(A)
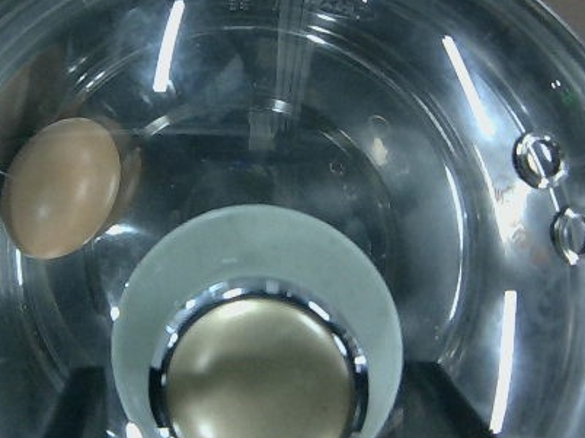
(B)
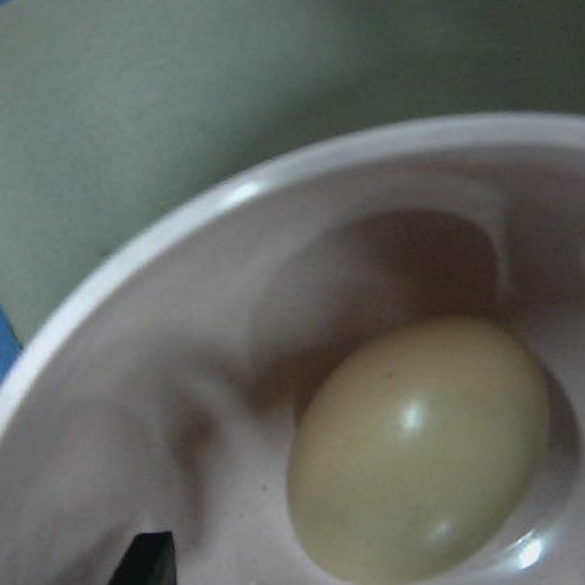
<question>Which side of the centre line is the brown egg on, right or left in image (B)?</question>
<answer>Right.</answer>
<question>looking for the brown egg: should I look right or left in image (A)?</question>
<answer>Left.</answer>
